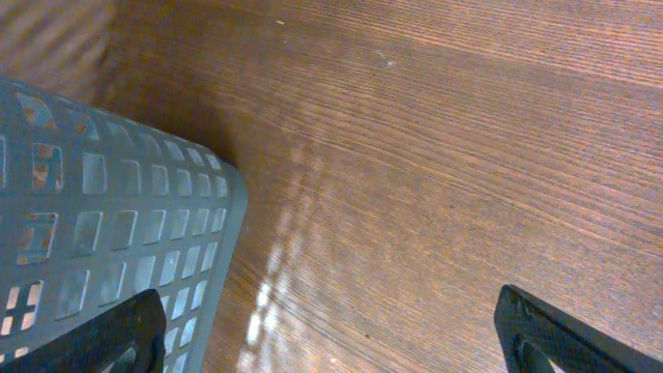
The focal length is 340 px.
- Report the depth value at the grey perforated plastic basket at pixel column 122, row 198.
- 7.8 inches.
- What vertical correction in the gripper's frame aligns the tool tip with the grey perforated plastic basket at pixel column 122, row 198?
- Down 0.8 inches.
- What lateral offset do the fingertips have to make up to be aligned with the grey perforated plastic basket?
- Left 4.9 inches.
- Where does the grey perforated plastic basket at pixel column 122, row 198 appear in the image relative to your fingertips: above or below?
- Above.
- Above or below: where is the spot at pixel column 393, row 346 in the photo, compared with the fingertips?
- Below.
